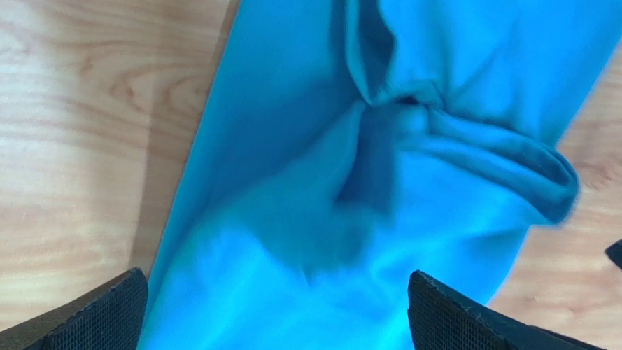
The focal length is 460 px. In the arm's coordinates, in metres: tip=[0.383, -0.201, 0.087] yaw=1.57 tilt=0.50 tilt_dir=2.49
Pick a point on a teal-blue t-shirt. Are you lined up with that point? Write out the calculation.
Teal-blue t-shirt: at (318, 239)
Where the gripper would land: (227, 192)
Gap right in the picture ≈ 0.041 m
Gap up in the picture ≈ -0.024 m
Picture right, in the arm's axes = (cos(yaw), sin(yaw)) = (cos(1.57), sin(1.57)) = (0.001, 1.000)
Picture up, in the arm's axes = (-sin(yaw), cos(yaw)) = (-1.000, 0.001)
Move = gap right × picture right + gap up × picture up = 0.041 × (0.001, 1.000) + (-0.024) × (-1.000, 0.001) = (0.024, 0.041) m
Target = tip + move = (0.383, -0.201) + (0.024, 0.041) = (0.407, -0.160) m
Distance to move = √(0.024² + 0.041²) = 0.048 m
Lined up (within 0.02 m)? 0.048 ≥ 0.02, so no
